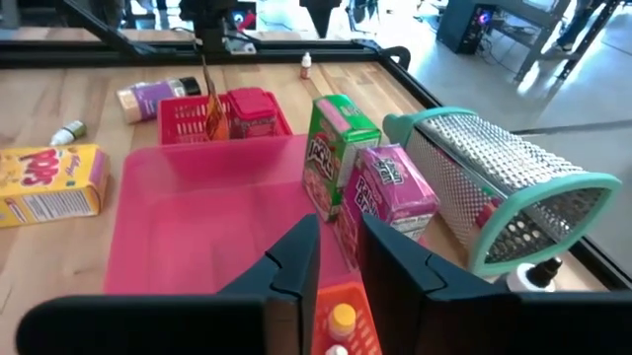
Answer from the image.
Ignoring sideways offset, the grater seen at column 504, row 187 is ahead of the fingertips along the approach axis by 6.7 inches.
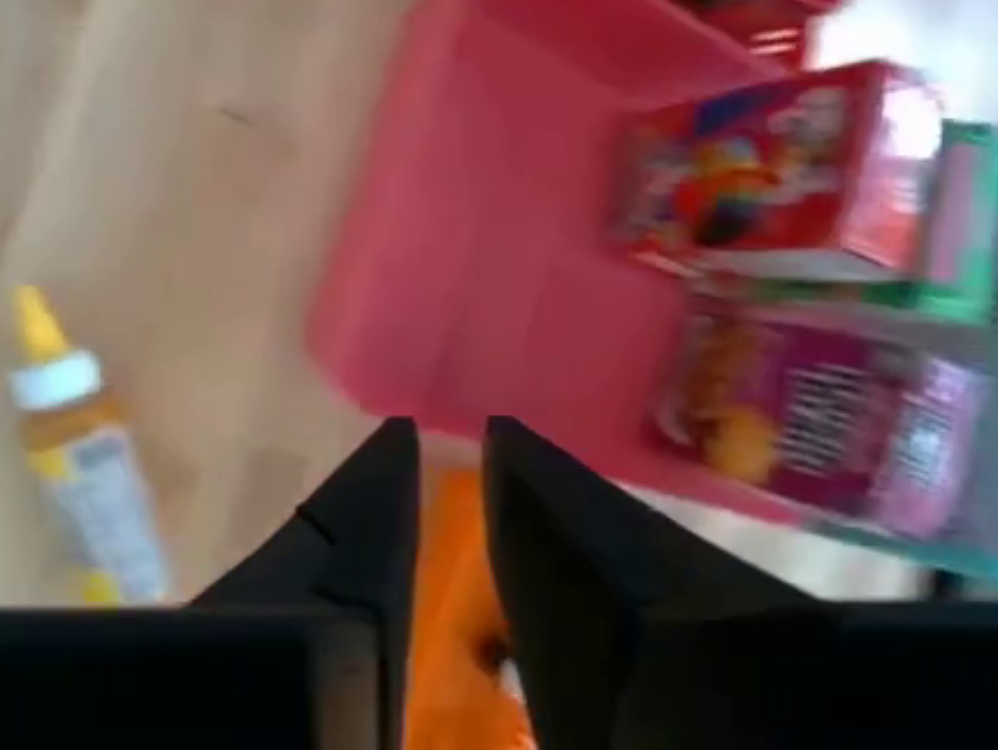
Ignoring sideways offset, the yellow squeeze bottle seen at column 84, row 472 is ahead of the fingertips along the approach axis by 4.8 inches.
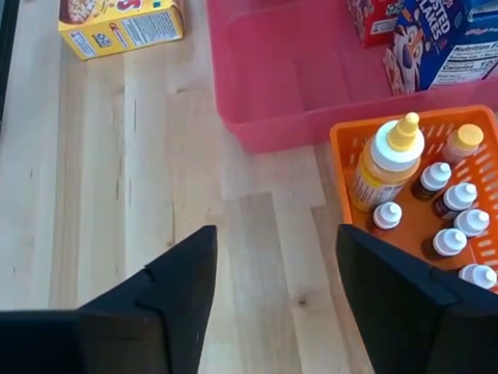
Ignoring sideways offset, the yellow squeeze bottle seen at column 385, row 166 is ahead of the fingertips along the approach axis by 3.6 inches.
